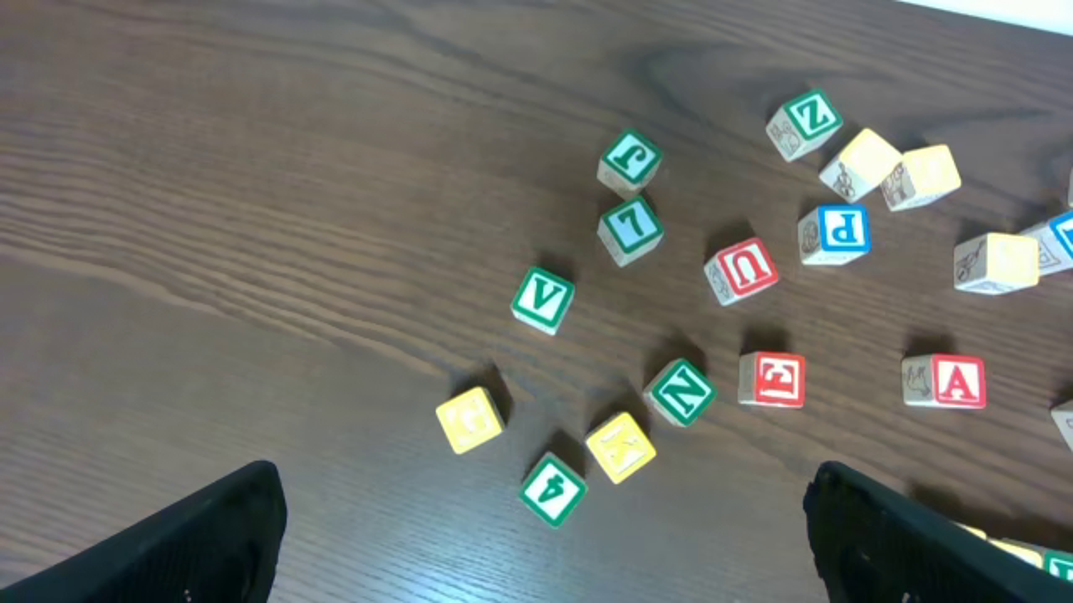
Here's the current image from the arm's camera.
If the block at (807, 119) were nudged slightly rightward in the image, would it get farther sideways from the yellow cube at (621, 446)? Answer: Yes
If the robot grabbed the yellow cube at (621, 446) when it meant to grab the block at (807, 119), did it err to the right or left? Answer: Left
